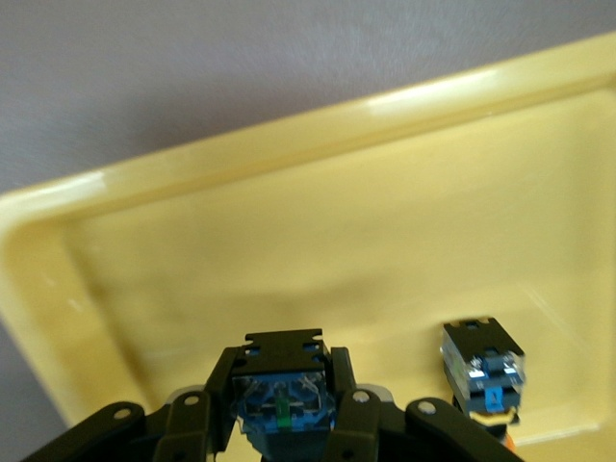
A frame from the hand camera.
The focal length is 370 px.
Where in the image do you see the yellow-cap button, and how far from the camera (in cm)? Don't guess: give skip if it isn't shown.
skip
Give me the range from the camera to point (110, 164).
about 18.1 cm
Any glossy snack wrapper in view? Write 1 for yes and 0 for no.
0
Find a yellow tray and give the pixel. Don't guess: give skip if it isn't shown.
(289, 154)
